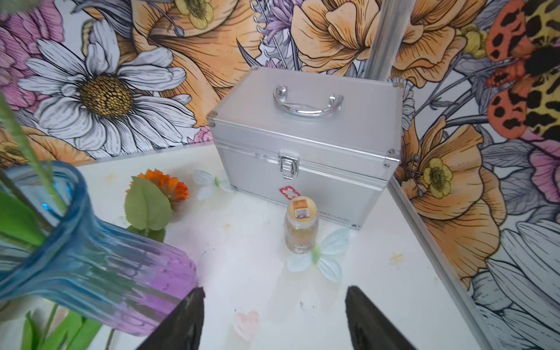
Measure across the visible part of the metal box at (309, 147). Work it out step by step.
Actual size ≈ 24.9 cm
Edge pixels: (212, 134), (398, 159)
Size in pixels = √((398 − 212)² + (159 − 134)²) = 188 px
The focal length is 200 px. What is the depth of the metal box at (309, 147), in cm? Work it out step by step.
Depth = focal length × actual size / size in pixels = 200 × 24.9 / 188 = 26.5 cm
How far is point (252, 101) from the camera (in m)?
0.291
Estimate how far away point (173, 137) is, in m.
0.502
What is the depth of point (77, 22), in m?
0.318
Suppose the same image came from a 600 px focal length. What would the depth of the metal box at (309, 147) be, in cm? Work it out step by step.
Depth = focal length × actual size / size in pixels = 600 × 24.9 / 188 = 79.5 cm
